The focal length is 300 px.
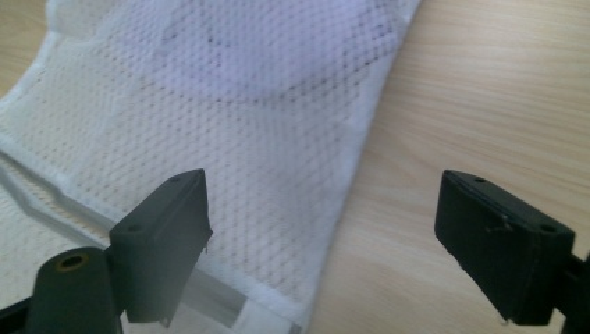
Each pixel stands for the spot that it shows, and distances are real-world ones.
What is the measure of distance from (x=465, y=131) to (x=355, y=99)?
0.070m

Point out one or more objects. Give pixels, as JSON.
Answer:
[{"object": "mesh", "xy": [278, 139]}]

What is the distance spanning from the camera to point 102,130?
20.5 cm

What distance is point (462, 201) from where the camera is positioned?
0.084 meters

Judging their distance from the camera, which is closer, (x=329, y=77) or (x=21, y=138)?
(x=329, y=77)

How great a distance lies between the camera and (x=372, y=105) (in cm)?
17.6

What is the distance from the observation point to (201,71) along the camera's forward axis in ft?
0.662

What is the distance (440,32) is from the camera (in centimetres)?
21.6

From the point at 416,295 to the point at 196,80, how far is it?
18.2 centimetres

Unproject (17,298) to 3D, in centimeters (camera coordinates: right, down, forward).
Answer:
(-15.9, 7.6, 17.3)

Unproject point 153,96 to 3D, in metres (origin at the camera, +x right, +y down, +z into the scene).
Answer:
(-0.096, -0.048, 0.205)

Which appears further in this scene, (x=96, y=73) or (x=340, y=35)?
(x=96, y=73)

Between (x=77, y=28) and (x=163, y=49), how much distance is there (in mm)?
89

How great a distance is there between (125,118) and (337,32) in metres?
0.150

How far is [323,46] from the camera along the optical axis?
0.182 m

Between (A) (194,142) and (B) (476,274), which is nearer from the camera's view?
(B) (476,274)

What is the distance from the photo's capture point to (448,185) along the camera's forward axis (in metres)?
0.089

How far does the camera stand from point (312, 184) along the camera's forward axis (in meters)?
0.169
